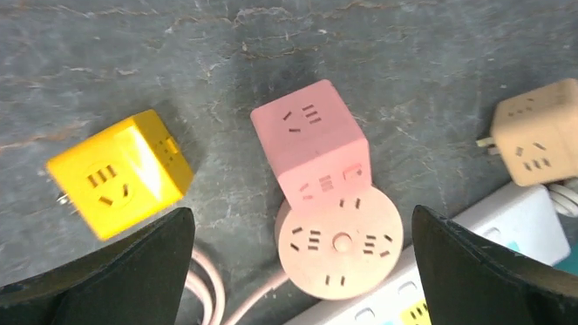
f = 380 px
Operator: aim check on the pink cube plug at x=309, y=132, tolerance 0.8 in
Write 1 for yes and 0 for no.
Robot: 0
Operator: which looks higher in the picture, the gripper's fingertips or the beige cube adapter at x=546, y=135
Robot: The beige cube adapter at x=546, y=135.
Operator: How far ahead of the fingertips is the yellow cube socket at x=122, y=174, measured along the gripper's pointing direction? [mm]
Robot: 61 mm.
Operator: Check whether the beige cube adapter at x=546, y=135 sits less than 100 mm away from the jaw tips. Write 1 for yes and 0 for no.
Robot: 0
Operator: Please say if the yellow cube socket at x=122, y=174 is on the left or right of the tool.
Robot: Left.
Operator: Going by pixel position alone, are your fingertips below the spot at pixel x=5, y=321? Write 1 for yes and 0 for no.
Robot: 0.
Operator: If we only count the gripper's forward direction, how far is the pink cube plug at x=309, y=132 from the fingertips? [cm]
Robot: 8.6 cm.
